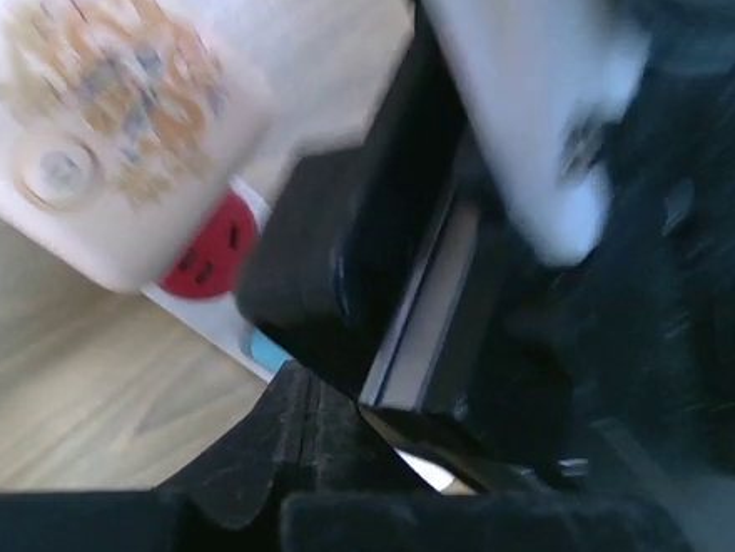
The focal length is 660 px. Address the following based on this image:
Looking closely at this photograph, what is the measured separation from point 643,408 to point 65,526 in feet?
0.180

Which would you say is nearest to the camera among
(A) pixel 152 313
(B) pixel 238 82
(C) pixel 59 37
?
(C) pixel 59 37

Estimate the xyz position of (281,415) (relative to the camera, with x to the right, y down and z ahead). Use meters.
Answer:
(-0.014, 0.023, 0.106)

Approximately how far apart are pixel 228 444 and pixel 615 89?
6.7 centimetres

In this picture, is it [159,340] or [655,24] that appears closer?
[655,24]

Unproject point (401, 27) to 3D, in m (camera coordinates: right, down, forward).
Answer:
(0.013, -0.097, 0.261)

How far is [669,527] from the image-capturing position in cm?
3.3

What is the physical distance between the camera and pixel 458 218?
61 mm

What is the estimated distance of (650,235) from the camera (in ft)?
0.215

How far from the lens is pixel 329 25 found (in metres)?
0.246

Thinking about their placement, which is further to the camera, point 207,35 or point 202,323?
point 202,323

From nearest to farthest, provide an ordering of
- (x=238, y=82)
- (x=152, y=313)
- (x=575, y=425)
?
(x=575, y=425) → (x=238, y=82) → (x=152, y=313)

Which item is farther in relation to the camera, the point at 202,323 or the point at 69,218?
the point at 202,323

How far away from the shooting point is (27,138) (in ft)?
0.398

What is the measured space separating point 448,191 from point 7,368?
0.616 feet

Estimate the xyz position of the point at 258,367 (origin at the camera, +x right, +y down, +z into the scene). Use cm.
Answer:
(-4.0, 3.4, 23.9)

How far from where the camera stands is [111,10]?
0.129 m

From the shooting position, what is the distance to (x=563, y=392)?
0.061 m

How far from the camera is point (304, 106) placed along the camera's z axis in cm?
24.4

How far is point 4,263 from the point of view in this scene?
0.649 feet

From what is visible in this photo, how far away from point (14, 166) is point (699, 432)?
0.120m

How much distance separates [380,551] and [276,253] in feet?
0.129

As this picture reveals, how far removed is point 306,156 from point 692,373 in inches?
1.90
